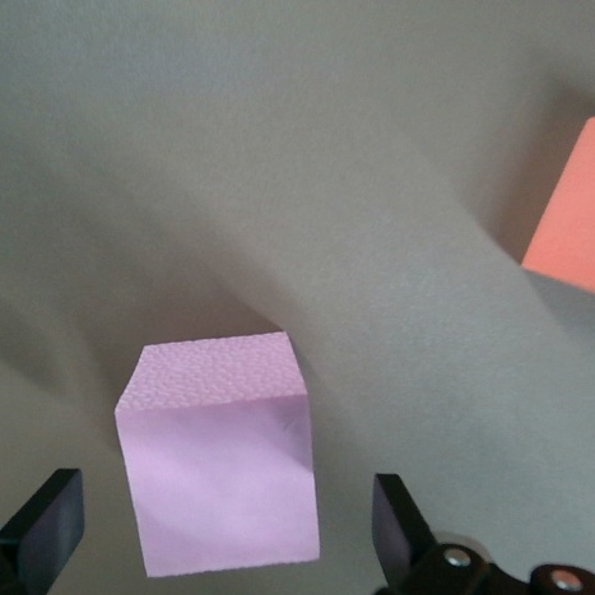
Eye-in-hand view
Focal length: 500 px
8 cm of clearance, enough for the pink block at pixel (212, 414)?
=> Yes.
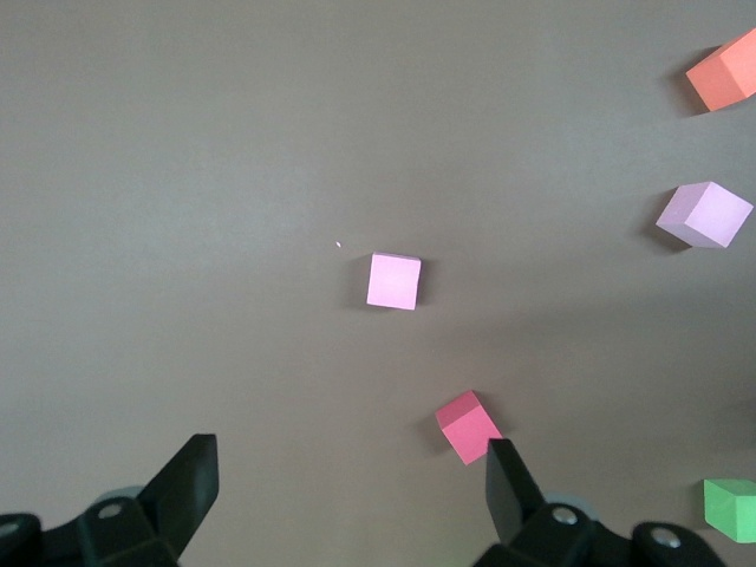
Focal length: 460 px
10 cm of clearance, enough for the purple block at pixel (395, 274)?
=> Yes.
